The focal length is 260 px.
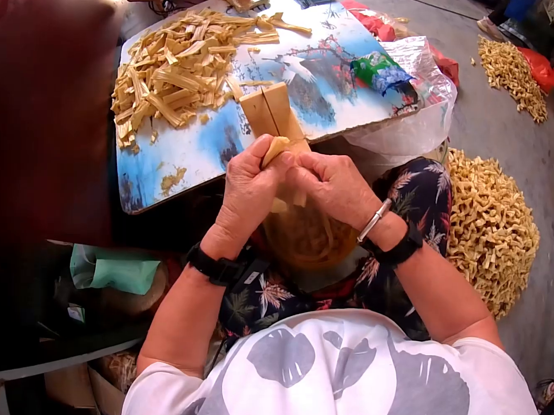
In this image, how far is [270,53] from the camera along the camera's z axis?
452 millimetres

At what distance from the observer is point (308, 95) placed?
0.421 metres

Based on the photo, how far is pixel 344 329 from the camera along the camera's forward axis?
0.998 feet

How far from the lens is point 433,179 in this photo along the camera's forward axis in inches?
14.85

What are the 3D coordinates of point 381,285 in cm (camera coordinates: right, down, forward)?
(18.3, 13.7, 40.8)

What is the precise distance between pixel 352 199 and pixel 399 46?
538 millimetres

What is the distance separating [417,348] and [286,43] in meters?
0.566

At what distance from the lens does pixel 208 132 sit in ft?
1.382

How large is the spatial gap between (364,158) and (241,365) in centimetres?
58.3

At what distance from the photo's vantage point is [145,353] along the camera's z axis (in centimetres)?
25.8

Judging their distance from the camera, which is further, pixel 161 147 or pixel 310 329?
pixel 161 147

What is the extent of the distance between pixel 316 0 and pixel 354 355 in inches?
28.86

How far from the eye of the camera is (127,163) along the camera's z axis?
433 millimetres

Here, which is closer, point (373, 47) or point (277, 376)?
point (277, 376)

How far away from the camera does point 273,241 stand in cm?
63.2

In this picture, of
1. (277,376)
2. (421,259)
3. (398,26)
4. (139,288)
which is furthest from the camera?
(398,26)

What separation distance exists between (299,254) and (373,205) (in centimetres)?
38.4

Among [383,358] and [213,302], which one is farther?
[213,302]

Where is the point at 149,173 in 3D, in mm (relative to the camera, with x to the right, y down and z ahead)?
(-232, -65, 422)

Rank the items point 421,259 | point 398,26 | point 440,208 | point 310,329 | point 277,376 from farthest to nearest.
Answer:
point 398,26 > point 440,208 > point 310,329 > point 421,259 > point 277,376

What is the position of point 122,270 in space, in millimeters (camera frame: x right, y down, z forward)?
(-430, 168, 598)

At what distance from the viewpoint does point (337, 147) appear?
0.728 m

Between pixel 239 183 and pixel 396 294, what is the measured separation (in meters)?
0.316
